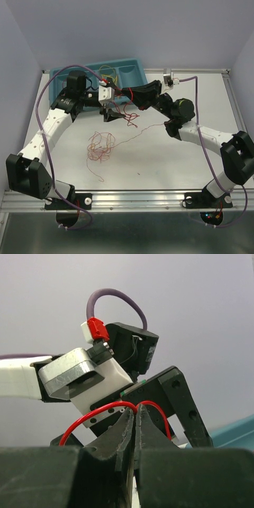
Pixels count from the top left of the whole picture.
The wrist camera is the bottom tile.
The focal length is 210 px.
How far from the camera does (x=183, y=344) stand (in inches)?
26.07

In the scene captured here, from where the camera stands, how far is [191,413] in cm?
19.1

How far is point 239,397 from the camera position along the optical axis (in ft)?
2.383

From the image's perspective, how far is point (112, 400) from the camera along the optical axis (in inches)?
8.24

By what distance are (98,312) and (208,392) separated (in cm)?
44.8

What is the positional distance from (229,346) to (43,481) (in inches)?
29.40

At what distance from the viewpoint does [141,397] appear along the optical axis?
200mm

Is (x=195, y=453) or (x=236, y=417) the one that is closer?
(x=195, y=453)

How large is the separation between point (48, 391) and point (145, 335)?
0.439ft

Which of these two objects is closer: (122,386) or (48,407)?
(122,386)

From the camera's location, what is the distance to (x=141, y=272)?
602 mm

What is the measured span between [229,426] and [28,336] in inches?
25.41

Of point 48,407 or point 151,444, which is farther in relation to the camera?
point 48,407

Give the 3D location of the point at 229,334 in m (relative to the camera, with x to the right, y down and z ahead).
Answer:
(0.341, -0.156, 0.666)

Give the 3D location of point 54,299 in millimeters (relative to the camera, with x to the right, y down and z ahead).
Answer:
(-204, -229, 606)

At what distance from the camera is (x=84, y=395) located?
20.5 centimetres

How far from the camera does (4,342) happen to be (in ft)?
2.048
